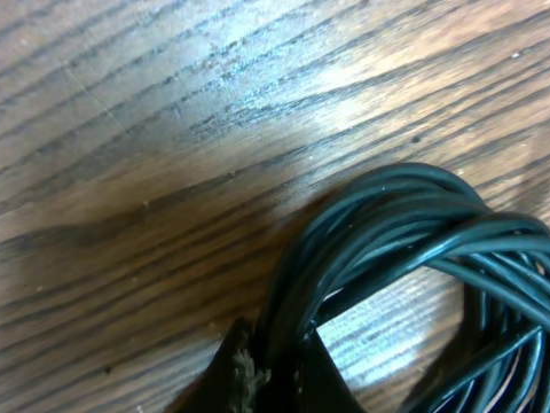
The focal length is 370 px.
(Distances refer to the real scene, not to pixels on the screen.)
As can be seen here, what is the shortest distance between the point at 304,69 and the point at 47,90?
0.065 metres

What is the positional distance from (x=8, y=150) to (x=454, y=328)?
0.441 ft

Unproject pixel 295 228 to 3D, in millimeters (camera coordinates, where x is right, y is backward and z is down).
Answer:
(6, -105, 6)

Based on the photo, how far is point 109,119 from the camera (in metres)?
0.094

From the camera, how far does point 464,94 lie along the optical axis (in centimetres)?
10.8

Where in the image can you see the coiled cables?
[431,258]

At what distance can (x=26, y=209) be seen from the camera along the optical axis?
94 millimetres

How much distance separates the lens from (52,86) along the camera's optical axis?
0.092 meters

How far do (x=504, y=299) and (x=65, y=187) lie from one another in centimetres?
11.7

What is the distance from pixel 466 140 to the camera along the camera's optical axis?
0.359ft

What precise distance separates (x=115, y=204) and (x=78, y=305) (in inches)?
1.13

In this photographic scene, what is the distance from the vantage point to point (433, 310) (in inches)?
4.48

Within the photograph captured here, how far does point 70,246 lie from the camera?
0.317 ft

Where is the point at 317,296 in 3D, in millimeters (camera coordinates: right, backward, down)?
(10, -86, 21)

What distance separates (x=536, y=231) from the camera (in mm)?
99
